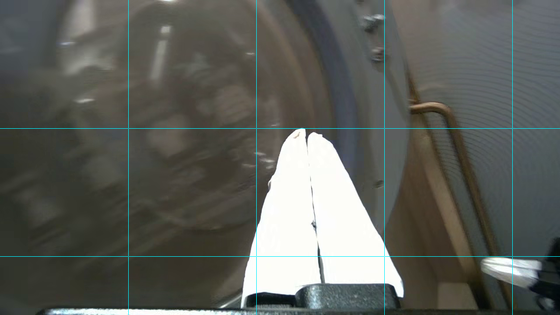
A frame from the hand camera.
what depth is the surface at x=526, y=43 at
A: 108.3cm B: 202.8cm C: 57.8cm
C
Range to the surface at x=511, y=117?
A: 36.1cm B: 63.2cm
B
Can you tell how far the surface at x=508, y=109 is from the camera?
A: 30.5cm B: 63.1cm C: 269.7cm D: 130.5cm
B
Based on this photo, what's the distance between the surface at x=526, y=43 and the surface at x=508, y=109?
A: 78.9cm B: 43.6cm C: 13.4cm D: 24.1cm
C
